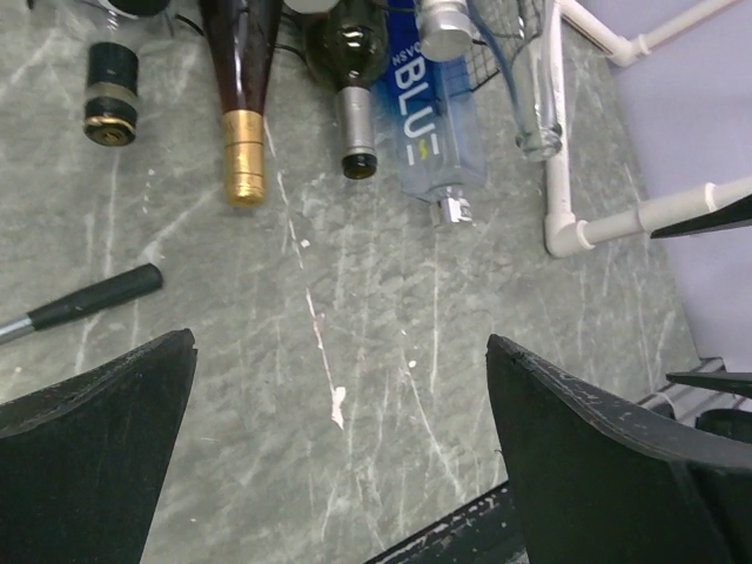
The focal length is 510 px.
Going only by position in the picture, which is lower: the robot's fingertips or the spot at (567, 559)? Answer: The spot at (567, 559)
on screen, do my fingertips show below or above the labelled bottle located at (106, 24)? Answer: Below
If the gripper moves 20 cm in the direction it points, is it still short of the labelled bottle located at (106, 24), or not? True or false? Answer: True
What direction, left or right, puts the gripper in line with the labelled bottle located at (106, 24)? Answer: Left
